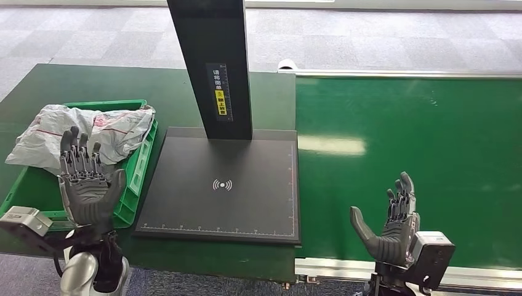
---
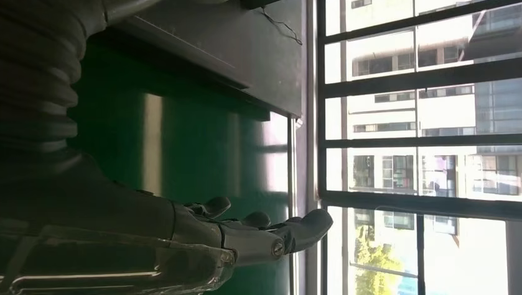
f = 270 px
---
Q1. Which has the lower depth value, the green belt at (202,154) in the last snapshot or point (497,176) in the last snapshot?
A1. the green belt at (202,154) in the last snapshot

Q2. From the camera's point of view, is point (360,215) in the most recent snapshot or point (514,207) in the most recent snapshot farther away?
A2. point (360,215) in the most recent snapshot

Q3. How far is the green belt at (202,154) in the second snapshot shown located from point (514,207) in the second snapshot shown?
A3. 2.1 m

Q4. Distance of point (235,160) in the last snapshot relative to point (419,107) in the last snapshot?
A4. 1.9 m

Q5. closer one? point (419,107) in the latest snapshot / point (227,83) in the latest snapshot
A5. point (227,83) in the latest snapshot

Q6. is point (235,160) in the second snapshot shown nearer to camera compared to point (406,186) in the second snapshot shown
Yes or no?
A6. yes

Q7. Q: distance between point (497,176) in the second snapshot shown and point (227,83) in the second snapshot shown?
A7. 2.1 m

